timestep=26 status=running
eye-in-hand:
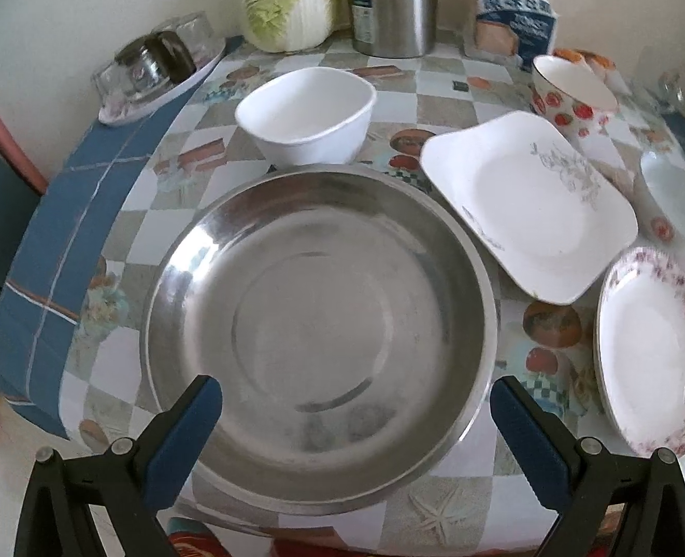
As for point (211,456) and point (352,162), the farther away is point (352,162).
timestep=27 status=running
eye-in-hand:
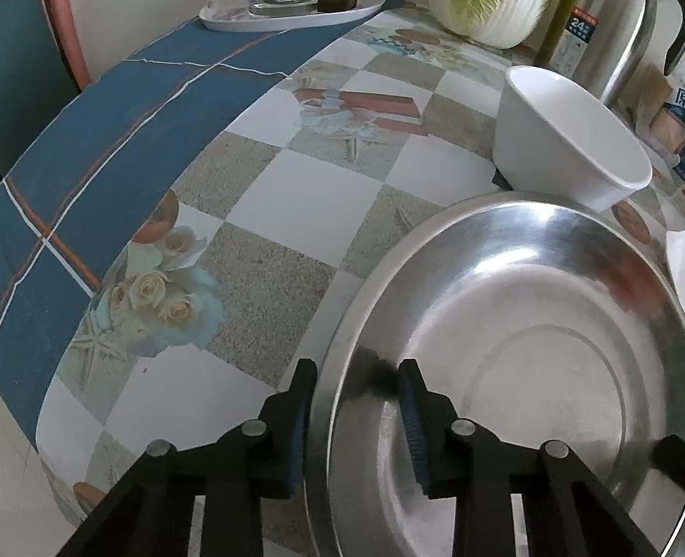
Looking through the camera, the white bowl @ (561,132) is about 117 mm away.
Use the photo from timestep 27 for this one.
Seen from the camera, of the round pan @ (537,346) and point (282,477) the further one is the round pan @ (537,346).
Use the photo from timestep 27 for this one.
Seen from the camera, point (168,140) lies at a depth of 187 mm.
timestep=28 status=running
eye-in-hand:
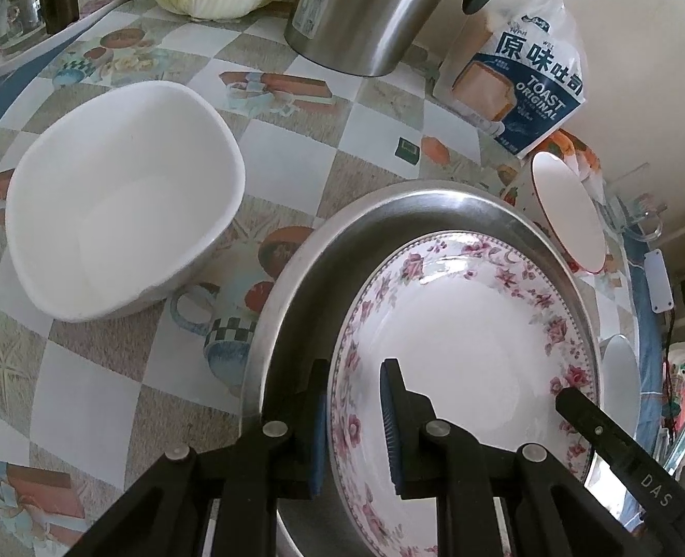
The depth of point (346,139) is 222 mm.
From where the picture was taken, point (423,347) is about 147 mm away.
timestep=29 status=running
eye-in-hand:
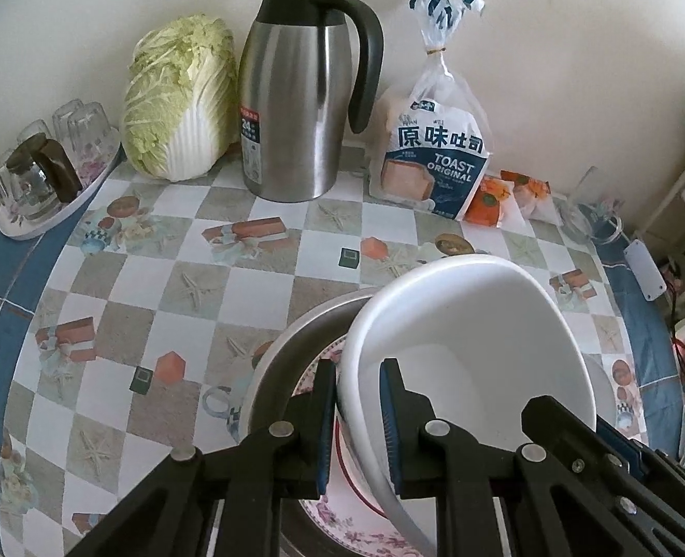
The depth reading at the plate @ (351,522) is 165 mm.
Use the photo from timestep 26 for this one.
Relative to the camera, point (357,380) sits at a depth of 194 mm.
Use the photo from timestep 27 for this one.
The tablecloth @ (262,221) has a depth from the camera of 158 mm.
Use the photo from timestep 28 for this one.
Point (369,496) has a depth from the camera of 103 mm.
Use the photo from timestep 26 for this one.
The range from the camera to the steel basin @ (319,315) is 216 mm.
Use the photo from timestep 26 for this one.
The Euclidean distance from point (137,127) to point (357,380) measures 471 mm.
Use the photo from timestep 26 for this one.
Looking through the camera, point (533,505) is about 139 mm away.
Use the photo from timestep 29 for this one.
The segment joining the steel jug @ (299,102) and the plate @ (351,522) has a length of 358 mm.
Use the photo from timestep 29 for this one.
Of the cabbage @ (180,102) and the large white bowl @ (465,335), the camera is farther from the cabbage.
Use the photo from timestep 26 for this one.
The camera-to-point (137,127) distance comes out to 371 mm.
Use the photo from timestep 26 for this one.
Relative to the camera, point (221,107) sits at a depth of 347 mm.
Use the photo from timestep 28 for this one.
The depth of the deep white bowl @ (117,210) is 151 mm.
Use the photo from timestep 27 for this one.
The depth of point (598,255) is 138 mm.
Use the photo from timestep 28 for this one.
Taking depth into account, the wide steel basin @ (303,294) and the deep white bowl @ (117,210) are 133 mm apart.
